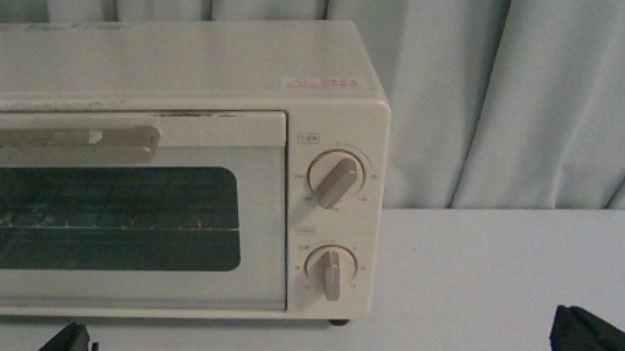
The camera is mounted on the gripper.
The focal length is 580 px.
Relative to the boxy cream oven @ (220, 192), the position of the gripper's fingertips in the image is lower.
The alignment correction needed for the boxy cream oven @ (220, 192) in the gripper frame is 31mm to the left and 123mm down.
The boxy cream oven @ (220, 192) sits 295mm from the gripper's fingertips.
